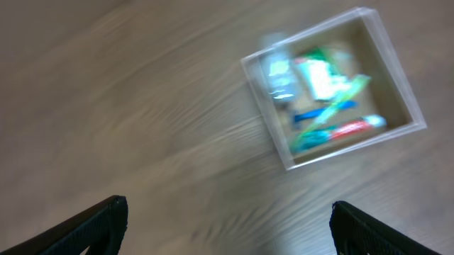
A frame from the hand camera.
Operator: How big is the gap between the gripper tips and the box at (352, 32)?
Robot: 40.6cm
